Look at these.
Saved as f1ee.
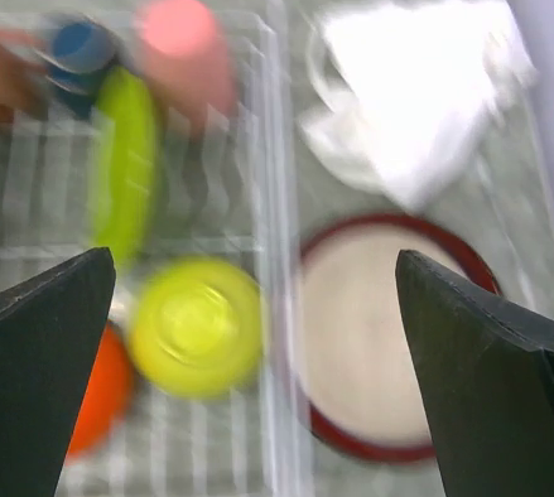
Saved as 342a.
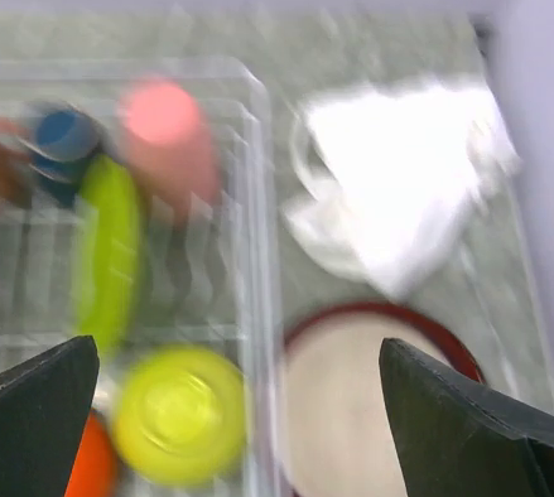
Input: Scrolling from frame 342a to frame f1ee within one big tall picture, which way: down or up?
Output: Down.
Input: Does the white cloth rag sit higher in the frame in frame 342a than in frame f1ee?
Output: No.
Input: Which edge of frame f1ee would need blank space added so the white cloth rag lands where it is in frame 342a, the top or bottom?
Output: Top.
